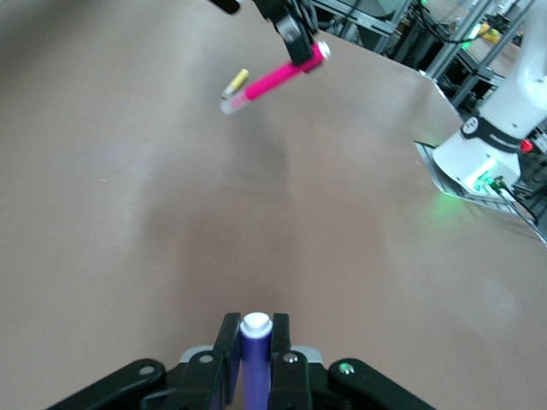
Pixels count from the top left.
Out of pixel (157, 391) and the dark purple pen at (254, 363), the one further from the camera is the dark purple pen at (254, 363).
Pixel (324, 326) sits 394 mm from the camera.
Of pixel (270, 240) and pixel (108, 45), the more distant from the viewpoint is pixel (108, 45).
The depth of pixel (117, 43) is 644 mm.
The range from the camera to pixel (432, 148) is 827 mm.
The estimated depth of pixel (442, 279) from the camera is 522 mm.
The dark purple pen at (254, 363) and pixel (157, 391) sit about 52 mm from each other.
